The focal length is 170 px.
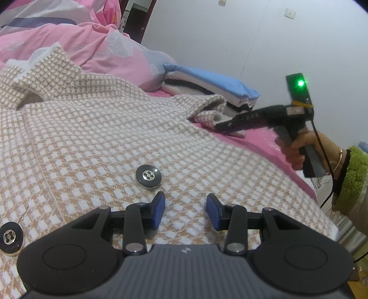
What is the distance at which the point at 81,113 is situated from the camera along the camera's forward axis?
0.235 metres

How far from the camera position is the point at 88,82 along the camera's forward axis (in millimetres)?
291

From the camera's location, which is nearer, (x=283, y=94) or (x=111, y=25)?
(x=111, y=25)

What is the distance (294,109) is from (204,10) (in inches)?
61.17

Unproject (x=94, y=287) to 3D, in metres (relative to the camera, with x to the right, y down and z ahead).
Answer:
(-0.029, 0.041, 0.037)

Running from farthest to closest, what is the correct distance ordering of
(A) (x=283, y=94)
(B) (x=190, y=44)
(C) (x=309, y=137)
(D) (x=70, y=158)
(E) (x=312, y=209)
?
(B) (x=190, y=44) > (A) (x=283, y=94) > (C) (x=309, y=137) > (E) (x=312, y=209) > (D) (x=70, y=158)

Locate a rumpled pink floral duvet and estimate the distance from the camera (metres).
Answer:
(91, 46), 0.323 metres

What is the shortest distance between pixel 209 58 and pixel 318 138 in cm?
134.2

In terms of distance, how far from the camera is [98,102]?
0.280m

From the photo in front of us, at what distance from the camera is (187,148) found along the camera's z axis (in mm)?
246

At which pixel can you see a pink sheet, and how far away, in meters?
(264,137), 0.466 meters

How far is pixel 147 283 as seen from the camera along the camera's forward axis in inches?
1.66

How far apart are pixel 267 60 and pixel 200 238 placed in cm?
138.1

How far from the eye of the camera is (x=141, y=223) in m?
0.079

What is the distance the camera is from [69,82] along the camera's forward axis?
263mm

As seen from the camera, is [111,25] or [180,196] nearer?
[180,196]

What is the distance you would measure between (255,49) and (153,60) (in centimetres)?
101.9

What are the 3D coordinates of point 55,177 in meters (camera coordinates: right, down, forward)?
(-0.119, 0.019, 0.124)

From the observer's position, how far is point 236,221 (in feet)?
0.269

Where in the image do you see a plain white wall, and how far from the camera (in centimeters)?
[230,34], 112.4 centimeters

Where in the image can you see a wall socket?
(289, 13)
